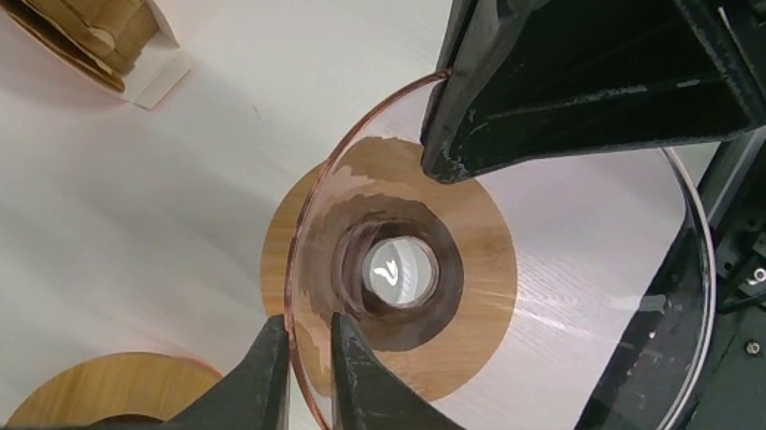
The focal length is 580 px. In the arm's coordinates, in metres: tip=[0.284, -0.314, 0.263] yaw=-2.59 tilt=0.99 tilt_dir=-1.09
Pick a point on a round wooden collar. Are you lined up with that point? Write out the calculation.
Round wooden collar: at (146, 385)
Spot straight below the gripper: (278, 322)
Offset right in the picture ≈ -0.063 m
Offset up in the picture ≈ -0.026 m
Picture right, in the arm's axes = (cos(yaw), sin(yaw)) = (cos(-2.59), sin(-2.59)) = (-0.852, -0.524)
Picture up, in the arm's axes = (-sin(yaw), cos(yaw)) = (0.524, -0.852)
Move = offset right × picture right + offset up × picture up = -0.063 × (-0.852, -0.524) + (-0.026) × (0.524, -0.852) = (0.040, 0.055) m
Target = tip + move = (0.284, -0.314) + (0.040, 0.055) = (0.324, -0.259) m
Length of the move = √(0.040² + 0.055²) = 0.068 m
Lined up (within 0.02 m)? 0.068 ≥ 0.02, so no
